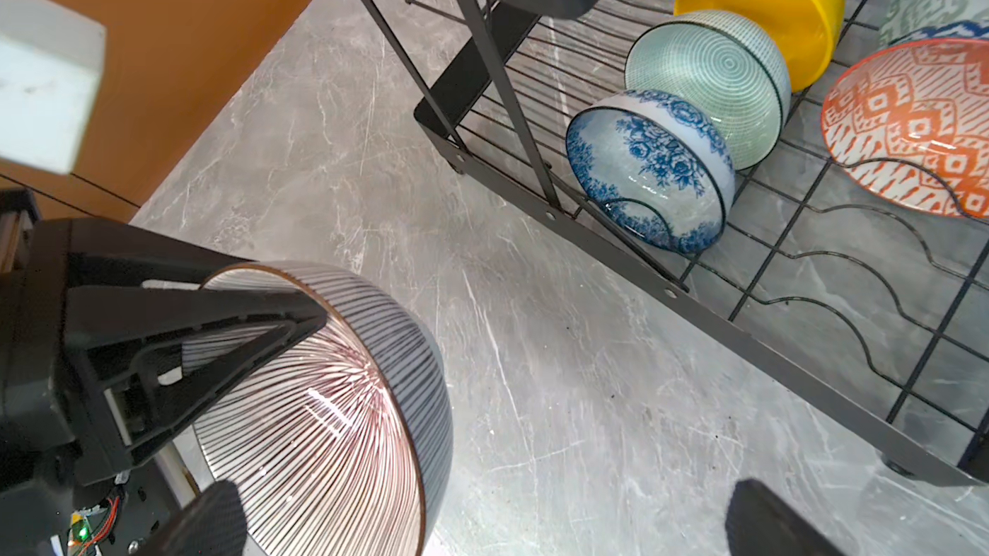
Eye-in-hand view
If you push the blue-and-white floral bowl at (x=647, y=153) toward the centre of the photo, on which side of it are you, left or right?
right
To slide the blue-and-white floral bowl at (x=647, y=153) away from the centre of the photo, which side of it should I push, left or right?
left
Which way should a virtual pan shift the view, right or left, so that the yellow bowl at (x=799, y=14) drifts toward the centre?
right
